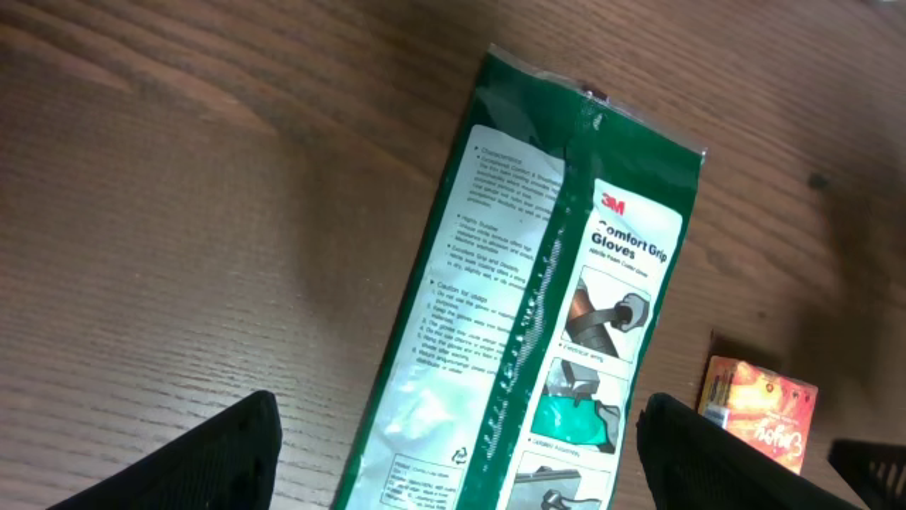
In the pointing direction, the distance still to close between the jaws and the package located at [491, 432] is 9 cm.
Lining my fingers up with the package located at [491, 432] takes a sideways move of 2 cm right.
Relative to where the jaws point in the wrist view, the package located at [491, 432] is 10 cm down.
